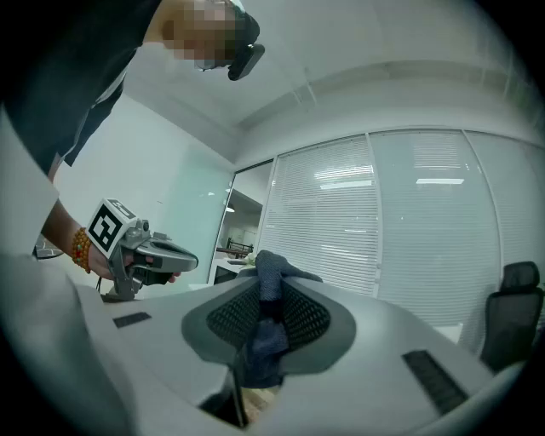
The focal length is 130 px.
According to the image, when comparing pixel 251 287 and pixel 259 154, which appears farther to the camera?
pixel 259 154

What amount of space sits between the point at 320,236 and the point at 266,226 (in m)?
0.596

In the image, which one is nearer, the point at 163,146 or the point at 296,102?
the point at 163,146

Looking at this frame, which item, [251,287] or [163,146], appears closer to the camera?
[251,287]

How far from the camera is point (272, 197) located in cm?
149.6

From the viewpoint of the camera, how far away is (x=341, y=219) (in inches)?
37.62

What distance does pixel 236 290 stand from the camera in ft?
0.250

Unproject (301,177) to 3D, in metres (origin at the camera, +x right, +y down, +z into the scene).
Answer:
(0.311, -0.411, 1.338)

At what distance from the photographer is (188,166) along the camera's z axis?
5.395 feet

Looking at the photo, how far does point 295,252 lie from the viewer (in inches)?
42.91

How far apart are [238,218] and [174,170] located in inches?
48.41

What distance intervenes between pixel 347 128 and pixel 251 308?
5.684 ft

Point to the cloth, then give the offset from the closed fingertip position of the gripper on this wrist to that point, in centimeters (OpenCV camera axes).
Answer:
[269,299], offset (0.4, 1.5, -1.3)

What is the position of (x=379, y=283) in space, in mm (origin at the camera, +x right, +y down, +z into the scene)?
(699, 445, 644)

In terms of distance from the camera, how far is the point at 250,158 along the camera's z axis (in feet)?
6.817

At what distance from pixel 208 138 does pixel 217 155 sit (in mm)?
357

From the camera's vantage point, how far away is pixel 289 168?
4.926 ft

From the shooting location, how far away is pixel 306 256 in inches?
40.18
